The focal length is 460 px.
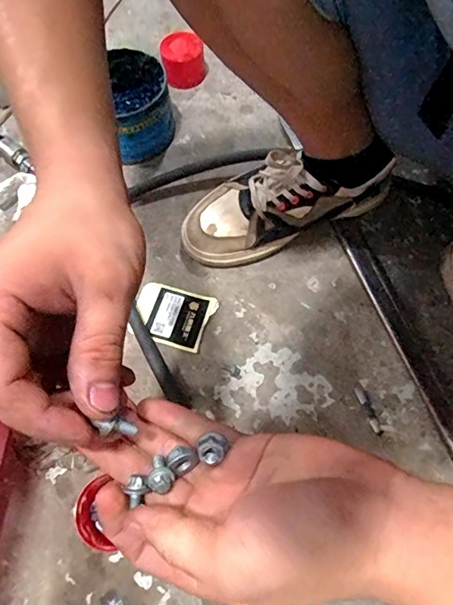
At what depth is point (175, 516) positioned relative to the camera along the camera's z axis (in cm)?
19.1

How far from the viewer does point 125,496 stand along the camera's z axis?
0.697 ft

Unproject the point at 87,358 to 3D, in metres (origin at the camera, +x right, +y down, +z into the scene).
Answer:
(-0.058, 0.024, 0.191)

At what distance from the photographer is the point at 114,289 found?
19.5cm

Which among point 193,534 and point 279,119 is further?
point 279,119

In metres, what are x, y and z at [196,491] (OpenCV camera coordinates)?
(-0.015, 0.092, 0.222)

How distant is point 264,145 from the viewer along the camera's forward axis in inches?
25.99

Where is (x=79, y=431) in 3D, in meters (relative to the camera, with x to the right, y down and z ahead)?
(-0.060, 0.053, 0.188)

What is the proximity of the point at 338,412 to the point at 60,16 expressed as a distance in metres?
0.43

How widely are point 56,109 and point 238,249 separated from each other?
34.6 centimetres

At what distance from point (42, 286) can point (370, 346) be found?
0.43 meters

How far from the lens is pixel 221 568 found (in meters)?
0.17

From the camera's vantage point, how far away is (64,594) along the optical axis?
436 millimetres

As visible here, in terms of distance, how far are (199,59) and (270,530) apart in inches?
27.64

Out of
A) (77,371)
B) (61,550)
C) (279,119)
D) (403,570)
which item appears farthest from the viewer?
(279,119)

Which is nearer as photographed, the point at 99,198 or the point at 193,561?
the point at 193,561

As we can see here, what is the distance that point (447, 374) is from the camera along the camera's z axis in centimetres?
50.9

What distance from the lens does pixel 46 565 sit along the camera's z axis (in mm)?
445

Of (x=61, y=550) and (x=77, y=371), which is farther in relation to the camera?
(x=61, y=550)

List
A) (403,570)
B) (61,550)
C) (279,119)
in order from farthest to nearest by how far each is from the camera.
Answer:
(279,119)
(61,550)
(403,570)

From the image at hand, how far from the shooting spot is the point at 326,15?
11.19 inches

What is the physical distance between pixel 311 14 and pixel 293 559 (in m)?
0.30

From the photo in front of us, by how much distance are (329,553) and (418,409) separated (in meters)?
0.38
